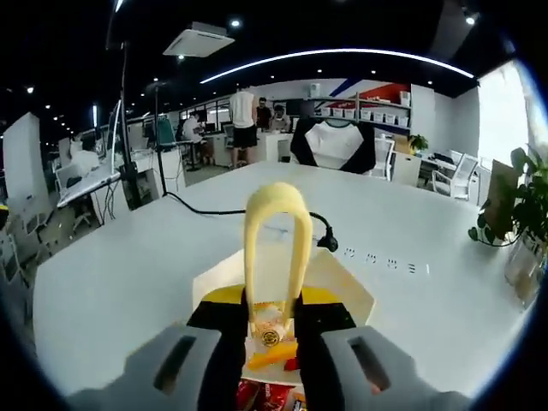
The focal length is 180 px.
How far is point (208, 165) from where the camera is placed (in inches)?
175.42

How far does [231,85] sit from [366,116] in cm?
414.2

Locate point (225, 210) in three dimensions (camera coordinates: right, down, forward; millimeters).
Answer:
(-116, 15, 444)

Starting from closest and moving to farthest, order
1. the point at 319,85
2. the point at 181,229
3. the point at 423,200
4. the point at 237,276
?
the point at 237,276 < the point at 181,229 < the point at 423,200 < the point at 319,85

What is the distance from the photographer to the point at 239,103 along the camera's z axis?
8.284ft

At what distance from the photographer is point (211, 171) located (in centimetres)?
386.3

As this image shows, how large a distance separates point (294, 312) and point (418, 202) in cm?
62.6

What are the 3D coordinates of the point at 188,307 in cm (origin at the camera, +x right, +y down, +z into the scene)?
(-10.8, 13.5, 18.9)

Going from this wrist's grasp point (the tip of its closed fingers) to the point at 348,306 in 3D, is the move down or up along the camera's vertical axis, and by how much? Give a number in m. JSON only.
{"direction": "down", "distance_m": 0.066}

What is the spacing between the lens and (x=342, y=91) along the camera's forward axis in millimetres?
3946

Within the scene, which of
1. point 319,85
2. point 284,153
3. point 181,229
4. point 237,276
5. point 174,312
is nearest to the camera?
point 174,312

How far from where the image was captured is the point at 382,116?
3.344 metres

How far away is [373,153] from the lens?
761 millimetres

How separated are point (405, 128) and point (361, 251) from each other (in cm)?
448.6

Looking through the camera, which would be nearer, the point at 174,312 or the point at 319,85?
the point at 174,312

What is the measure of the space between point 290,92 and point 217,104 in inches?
91.18

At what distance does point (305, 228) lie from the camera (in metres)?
0.060

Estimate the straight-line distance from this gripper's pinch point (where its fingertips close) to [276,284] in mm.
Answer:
118

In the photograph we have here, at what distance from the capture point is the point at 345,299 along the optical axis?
0.186m

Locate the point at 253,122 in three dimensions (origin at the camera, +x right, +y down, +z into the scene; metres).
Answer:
(-0.304, -1.330, 2.731)

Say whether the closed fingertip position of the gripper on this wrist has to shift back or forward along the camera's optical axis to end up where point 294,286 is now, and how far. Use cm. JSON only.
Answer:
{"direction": "back", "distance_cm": 4.7}

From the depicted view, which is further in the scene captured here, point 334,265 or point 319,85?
point 319,85

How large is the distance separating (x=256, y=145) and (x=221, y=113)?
2.983m

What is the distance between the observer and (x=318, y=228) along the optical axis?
363 millimetres

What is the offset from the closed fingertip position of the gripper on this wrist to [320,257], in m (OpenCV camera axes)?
(0.061, 0.023, 0.122)

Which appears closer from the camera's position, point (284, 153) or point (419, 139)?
point (419, 139)

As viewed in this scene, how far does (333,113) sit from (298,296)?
4997 millimetres
